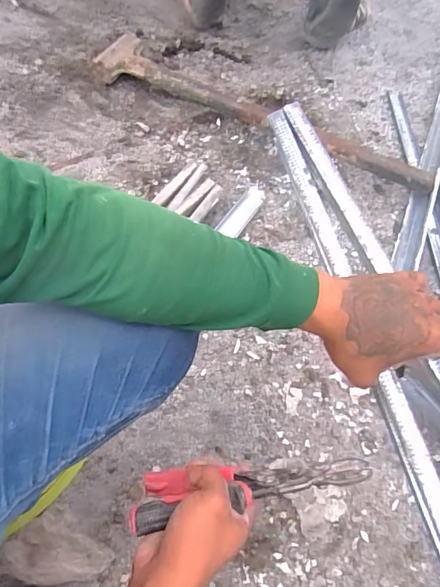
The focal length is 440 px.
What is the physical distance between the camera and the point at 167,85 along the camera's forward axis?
1.090m

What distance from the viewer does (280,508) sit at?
69.8 cm

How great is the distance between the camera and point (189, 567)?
35.2 cm

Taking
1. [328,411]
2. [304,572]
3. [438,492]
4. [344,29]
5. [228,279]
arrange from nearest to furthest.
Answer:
[228,279] → [438,492] → [304,572] → [328,411] → [344,29]

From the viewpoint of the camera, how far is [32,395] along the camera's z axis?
14.09 inches

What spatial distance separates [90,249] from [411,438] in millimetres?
321

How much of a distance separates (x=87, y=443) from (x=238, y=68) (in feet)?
3.842

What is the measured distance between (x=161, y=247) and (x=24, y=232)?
0.094 metres

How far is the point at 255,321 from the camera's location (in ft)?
1.175

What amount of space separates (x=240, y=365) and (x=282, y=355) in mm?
82

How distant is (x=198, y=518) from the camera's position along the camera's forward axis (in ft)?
1.213

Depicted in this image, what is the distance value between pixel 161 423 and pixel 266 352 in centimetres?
22.6

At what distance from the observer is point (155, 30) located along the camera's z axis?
47.94 inches

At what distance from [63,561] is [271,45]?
1.351 meters

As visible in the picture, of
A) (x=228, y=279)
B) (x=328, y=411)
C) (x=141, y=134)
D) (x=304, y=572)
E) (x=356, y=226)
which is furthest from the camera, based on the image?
(x=141, y=134)

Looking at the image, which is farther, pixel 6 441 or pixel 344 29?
pixel 344 29

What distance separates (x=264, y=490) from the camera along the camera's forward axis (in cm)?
42.3

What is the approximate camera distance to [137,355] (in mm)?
374

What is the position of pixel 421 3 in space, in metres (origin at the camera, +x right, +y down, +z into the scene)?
(0.659, -0.957, 1.404)

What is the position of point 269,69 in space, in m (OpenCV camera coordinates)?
(0.140, -0.647, 1.233)

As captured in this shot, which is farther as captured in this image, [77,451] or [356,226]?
[356,226]

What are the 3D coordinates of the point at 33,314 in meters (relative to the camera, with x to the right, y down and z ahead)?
(-0.155, 0.016, 0.363)
